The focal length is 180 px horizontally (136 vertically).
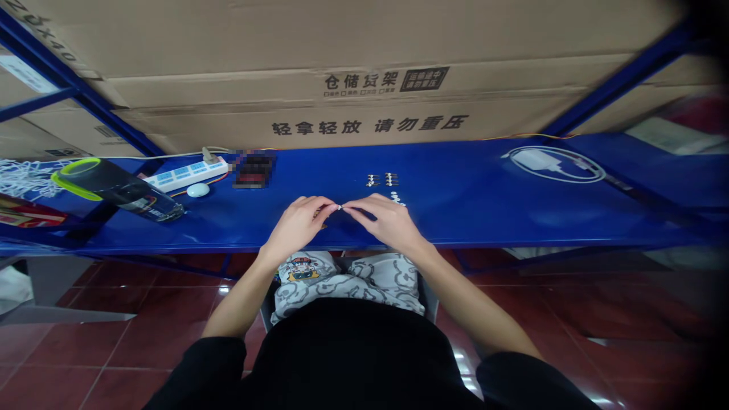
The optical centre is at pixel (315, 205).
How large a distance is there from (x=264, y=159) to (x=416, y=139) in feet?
1.461

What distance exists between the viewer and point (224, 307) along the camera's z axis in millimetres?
282

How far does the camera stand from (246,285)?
27.4 cm

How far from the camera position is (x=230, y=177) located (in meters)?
0.472

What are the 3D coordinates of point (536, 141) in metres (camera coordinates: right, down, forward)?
(0.625, -0.240, 0.509)

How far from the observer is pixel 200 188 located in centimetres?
43.8

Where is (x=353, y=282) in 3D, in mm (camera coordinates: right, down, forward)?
(102, 266, 471)

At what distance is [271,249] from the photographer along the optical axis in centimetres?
26.8

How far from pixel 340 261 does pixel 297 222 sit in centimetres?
44.8

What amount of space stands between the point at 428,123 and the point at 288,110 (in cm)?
35.7

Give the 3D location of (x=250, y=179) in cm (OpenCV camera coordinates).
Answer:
(-16.9, -9.2, 47.4)

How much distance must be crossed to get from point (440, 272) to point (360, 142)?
1.490 ft

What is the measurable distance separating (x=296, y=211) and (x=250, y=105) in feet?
1.163

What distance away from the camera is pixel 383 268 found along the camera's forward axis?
1.635ft

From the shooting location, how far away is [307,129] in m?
0.476

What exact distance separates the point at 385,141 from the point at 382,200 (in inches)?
13.81

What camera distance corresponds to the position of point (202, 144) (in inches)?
20.76

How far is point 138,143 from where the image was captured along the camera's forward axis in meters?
0.512
